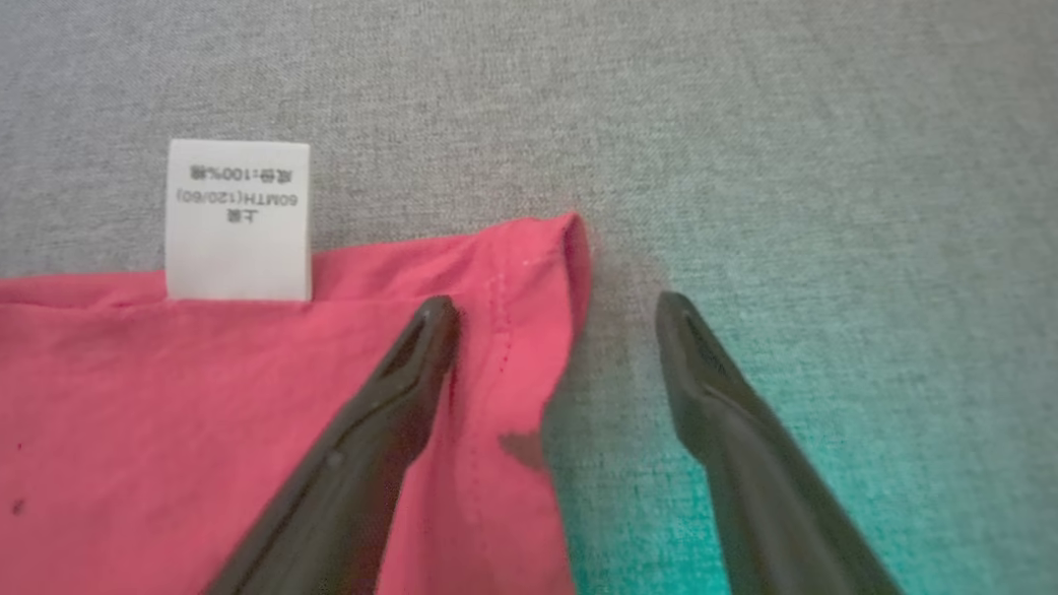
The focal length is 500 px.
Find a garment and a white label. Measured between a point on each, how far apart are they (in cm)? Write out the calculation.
Garment: at (115, 410), depth ~ 9.7 cm
White label: at (237, 180), depth ~ 9.7 cm
Difference across the image ~ 5.2 cm
Depth difference = 9.7 - 9.7 = 0.0 cm
Distance = sqrt(difference across the image**2 + depth difference**2) = sqrt(5.2**2 + 0.0**2) = 5.2 cm
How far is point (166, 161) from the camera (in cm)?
12.2
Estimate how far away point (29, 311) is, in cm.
10.3
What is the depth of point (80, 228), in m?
0.117
